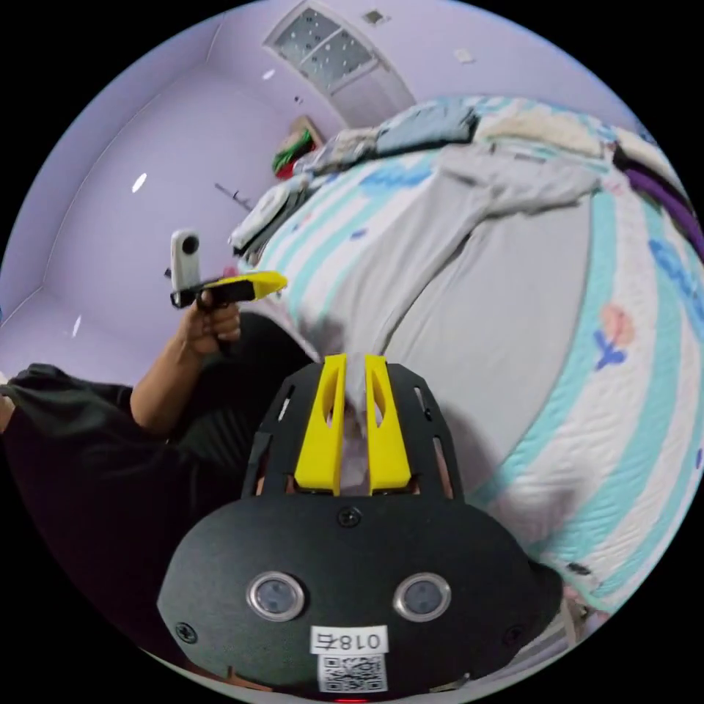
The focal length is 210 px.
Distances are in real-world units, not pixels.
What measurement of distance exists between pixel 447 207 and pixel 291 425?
352 mm

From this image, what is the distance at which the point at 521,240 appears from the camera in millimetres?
182

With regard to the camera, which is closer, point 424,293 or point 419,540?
point 419,540

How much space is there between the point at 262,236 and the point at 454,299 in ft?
2.258

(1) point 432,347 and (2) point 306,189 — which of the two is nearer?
(1) point 432,347

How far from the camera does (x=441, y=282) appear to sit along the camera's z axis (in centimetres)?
22.0

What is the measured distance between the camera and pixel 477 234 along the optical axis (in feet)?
0.705

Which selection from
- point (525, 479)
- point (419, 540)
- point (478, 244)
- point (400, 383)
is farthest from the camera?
point (478, 244)

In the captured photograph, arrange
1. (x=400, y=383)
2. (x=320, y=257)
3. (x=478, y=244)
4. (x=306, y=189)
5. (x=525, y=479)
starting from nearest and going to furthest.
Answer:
(x=400, y=383) → (x=525, y=479) → (x=478, y=244) → (x=320, y=257) → (x=306, y=189)

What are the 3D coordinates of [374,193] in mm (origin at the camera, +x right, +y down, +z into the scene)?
(46, -400, 400)

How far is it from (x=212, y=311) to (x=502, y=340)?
1.122ft

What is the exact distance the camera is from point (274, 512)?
44 millimetres

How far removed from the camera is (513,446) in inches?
5.45

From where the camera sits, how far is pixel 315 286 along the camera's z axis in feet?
1.196

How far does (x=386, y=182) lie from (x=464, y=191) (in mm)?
246

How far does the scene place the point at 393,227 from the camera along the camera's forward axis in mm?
293

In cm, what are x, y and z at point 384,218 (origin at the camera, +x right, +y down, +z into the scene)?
(5.6, -26.8, 33.6)

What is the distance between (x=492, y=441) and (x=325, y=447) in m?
0.160

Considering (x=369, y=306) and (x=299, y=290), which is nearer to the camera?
(x=369, y=306)

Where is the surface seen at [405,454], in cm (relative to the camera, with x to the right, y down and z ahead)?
(1.8, 3.2, 6.7)

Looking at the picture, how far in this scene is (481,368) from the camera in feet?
0.565

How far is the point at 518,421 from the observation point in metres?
0.140

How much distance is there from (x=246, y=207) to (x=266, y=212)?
6.526ft
